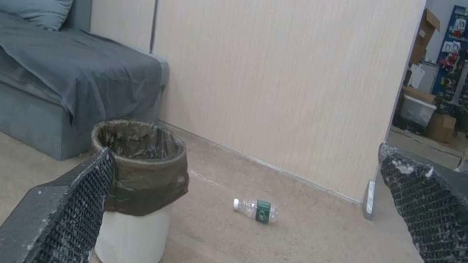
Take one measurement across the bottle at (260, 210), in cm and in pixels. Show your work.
Physical size ≈ 17.3 cm
Endpoints: (236, 198), (276, 218)
Size in the image = √((276 - 236)² + (218 - 198)²) = 45 px
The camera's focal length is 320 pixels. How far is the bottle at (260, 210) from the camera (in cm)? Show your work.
Depth = focal length × physical size / size in the image = 320 × 17.3 / 45 = 123.0 cm
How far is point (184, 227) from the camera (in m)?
1.093
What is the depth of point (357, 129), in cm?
160.2
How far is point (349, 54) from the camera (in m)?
1.544
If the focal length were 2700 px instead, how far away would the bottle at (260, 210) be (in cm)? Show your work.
Depth = focal length × physical size / size in the image = 2700 × 17.3 / 45 = 1038.0 cm
